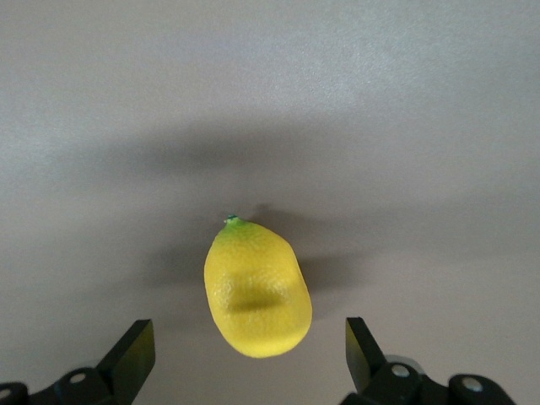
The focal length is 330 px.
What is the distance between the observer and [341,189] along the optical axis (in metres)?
0.21

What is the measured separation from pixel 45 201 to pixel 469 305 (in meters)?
0.31

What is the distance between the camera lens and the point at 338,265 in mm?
230

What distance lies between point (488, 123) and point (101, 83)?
240 millimetres

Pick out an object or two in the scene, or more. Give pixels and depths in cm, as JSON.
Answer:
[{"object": "lemon", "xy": [257, 291], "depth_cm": 18.0}]

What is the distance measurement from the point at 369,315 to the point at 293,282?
8.5cm

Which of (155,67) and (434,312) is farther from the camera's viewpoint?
(434,312)

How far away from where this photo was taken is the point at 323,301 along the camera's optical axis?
9.42 inches

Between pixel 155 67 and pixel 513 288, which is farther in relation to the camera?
pixel 513 288

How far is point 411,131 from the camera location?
7.93 inches

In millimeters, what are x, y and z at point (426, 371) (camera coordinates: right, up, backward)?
(121, -131, -252)

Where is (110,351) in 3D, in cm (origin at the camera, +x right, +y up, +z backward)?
(-5.9, -5.5, -11.9)

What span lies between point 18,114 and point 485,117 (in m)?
0.30

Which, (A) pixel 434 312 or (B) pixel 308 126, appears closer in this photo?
(B) pixel 308 126

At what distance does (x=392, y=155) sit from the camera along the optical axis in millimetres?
206

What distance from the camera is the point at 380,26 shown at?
186 mm

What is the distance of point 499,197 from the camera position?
21.0 cm

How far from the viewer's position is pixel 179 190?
0.22 m
